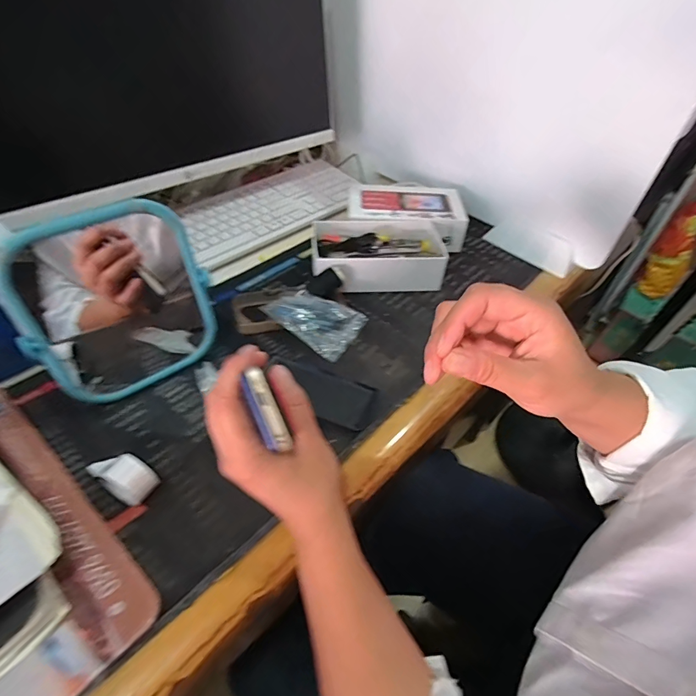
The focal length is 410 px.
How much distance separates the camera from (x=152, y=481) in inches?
12.96

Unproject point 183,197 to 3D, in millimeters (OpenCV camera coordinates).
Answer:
(-250, -229, 624)

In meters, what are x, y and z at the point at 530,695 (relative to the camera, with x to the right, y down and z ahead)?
(0.113, 0.215, 0.254)

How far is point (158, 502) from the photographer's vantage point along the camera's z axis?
0.341 meters

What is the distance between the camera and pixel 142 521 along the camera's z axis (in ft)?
1.078

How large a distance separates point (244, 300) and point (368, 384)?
191mm

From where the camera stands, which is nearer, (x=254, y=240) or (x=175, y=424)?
(x=175, y=424)

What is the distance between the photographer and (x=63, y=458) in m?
0.361

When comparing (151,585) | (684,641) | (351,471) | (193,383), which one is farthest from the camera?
(193,383)

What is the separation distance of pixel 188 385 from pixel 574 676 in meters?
0.380

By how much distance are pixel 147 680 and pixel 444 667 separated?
21.3 centimetres

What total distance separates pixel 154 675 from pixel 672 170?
1.592m

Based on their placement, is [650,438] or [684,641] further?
[650,438]

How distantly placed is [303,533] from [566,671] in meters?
0.180

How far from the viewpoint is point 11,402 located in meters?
0.403

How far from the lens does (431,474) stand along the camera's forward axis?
474mm

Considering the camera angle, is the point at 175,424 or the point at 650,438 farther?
the point at 175,424

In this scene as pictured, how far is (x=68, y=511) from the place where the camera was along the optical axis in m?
0.327

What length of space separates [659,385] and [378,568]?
339mm

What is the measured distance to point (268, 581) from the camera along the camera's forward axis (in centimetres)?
31.2

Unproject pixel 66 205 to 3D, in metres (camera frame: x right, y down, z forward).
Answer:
(-0.327, -0.166, 0.477)

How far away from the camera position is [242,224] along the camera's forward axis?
61.7 centimetres

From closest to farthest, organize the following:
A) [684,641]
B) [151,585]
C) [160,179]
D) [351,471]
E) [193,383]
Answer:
[684,641] < [151,585] < [351,471] < [193,383] < [160,179]
